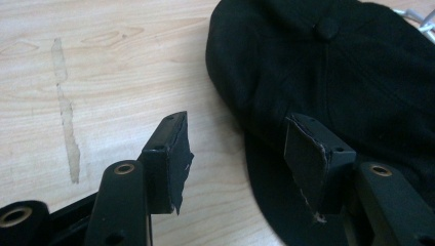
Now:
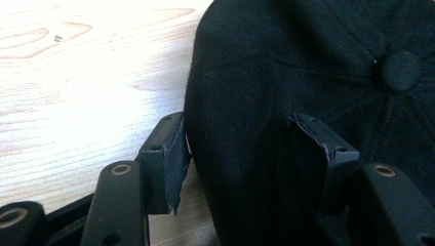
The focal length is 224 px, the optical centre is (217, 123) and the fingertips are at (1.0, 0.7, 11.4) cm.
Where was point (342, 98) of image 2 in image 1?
[299, 51]
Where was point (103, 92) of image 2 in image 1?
[153, 64]
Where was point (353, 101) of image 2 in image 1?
[306, 52]
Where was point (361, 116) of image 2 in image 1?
[312, 61]
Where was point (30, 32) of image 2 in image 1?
[108, 33]
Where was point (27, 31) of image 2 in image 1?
[106, 33]
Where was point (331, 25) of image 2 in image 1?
[287, 8]
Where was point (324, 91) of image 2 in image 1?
[289, 49]
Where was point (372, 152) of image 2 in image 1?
[324, 83]
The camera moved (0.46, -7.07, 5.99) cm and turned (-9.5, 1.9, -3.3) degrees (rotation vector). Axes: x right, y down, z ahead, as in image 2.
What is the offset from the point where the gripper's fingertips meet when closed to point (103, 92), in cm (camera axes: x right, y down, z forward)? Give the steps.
Match in image 1: (153, 64)
Lens distortion: small
Without the rotation = (153, 64) rotated by (9.5, -1.9, 3.3) degrees = (145, 17)
Parallax in y = 17 - 92 = -75 px
Pixels from centre = 17 - 123 = -106 px
Depth = (focal length × move down - pixels from centre × move ahead) / parallax = (224 × (-7.07) - (-106) × 5.99) / (-75) = (-1583.68 - (-634.94)) / (-75) = -948.74 / (-75) = 12.6 cm
Right of the camera = (x - centre x) × depth / focal length = (103 - 217) × 12.6 / 224 = -6.4 cm
Down from the camera = (y - centre y) × depth / focal length = (92 - 123) × 12.6 / 224 = -1.7 cm
Offset = (right, down, depth) - fingertips = (-6.4, -1.7, 12.6) - (1.0, 0.7, 11.4) = (-7.4, -2.4, 1.2) cm
Between the fingers? no
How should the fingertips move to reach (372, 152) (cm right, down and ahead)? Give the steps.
Match in image 1: (324, 83)
Lens distortion: small
Without the rotation = (324, 83) rotated by (9.5, -1.9, 3.3) degrees = (323, 50)
Parallax in y = 50 - 152 = -102 px
Pixels from centre = 50 - 123 = -73 px
Depth = (focal length × move down - pixels from centre × move ahead) / parallax = (224 × (-7.07) - (-73) × 5.99) / (-102) = (-1583.68 - (-437.27)) / (-102) = -1146.41 / (-102) = 11.2 cm
Right of the camera ≈ 7.9 cm
Down from the camera ≈ 1.5 cm
Offset = (right, down, depth) - fingertips = (7.9, 1.5, 11.2) - (1.0, 0.7, 11.4) = (6.9, 0.8, -0.2) cm
Between the fingers? no
